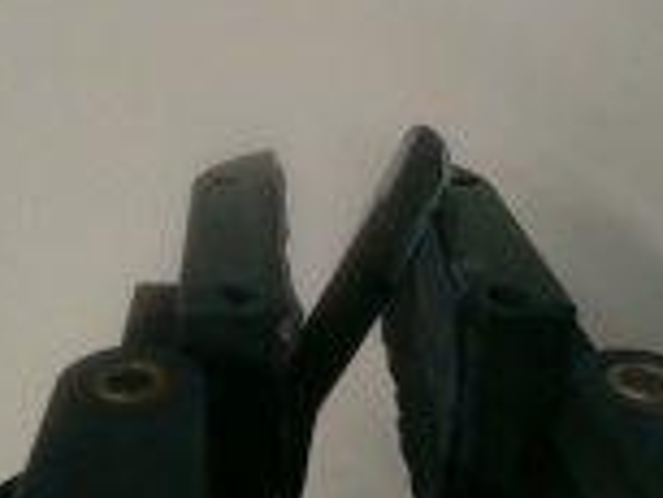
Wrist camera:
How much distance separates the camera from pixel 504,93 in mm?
approximately 156 mm

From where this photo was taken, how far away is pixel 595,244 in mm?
approximately 141 mm

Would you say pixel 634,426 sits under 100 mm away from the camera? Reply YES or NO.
YES

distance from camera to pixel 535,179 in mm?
approximately 148 mm

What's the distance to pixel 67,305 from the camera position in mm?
approximately 170 mm

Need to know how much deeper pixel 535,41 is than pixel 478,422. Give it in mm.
approximately 80 mm

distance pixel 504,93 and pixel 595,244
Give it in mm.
approximately 30 mm

